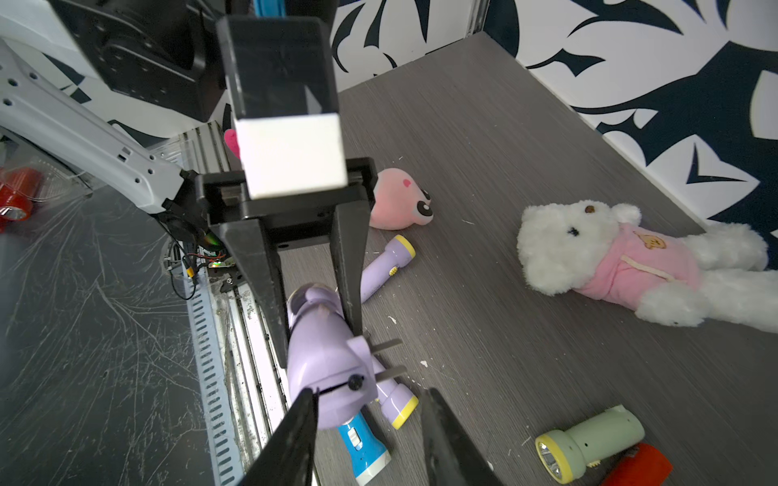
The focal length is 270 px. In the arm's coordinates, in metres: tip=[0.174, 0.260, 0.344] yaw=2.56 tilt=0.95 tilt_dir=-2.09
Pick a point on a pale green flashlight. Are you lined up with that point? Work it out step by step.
Pale green flashlight: pixel (571, 449)
Where the gripper would land if lowered vertically: (381, 400)
Gap right in the image ~ 0.202 m
Gap up in the image ~ -0.045 m
Image right, in the arm's axes = (cos(yaw), sin(yaw)) = (cos(2.56), sin(2.56)) = (-0.836, 0.549)
Image up, in the arm's axes = (-sin(yaw), cos(yaw)) = (-0.549, -0.836)
Move = gap right * image right + gap up * image up = 0.202 * (-0.836, 0.549) + (-0.045) * (-0.549, -0.836) = (-0.144, 0.149) m
Goal = tip + move = (0.174, 0.260) + (-0.144, 0.149) = (0.030, 0.409) m
Distance to move = sqrt((-0.144)**2 + 0.149**2) = 0.207 m
Lined up (within 0.02 m)? 0.207 >= 0.02, so no
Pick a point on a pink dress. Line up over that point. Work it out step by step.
Pink dress: pixel (646, 258)
Where the gripper would land if lowered vertically: (381, 400)
Gap right in the image ~ 0.318 m
Gap up in the image ~ 0.149 m
Image right, in the arm's axes = (cos(yaw), sin(yaw)) = (cos(2.56), sin(2.56)) = (-0.836, 0.549)
Image up, in the arm's axes = (-sin(yaw), cos(yaw)) = (-0.549, -0.836)
Move = gap right * image right + gap up * image up = 0.318 * (-0.836, 0.549) + 0.149 * (-0.549, -0.836) = (-0.348, 0.050) m
Goal = tip + move = (0.174, 0.260) + (-0.348, 0.050) = (-0.174, 0.310) m
Distance to move = sqrt((-0.348)**2 + 0.050**2) = 0.352 m
Lined up to begin with (within 0.02 m)? 0.352 >= 0.02, so no
